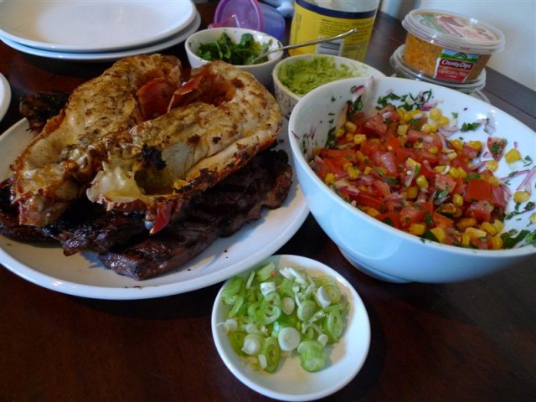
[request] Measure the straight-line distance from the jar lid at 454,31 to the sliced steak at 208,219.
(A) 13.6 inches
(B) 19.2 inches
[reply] (A) 13.6 inches
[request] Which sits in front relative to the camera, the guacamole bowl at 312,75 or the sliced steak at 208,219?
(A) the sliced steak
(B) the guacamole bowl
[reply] (A) the sliced steak
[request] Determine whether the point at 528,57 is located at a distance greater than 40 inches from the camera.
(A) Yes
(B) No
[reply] (B) No
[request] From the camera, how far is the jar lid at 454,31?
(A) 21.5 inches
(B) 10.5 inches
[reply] (A) 21.5 inches
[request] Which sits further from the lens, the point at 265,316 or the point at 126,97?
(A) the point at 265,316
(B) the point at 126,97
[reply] (B) the point at 126,97
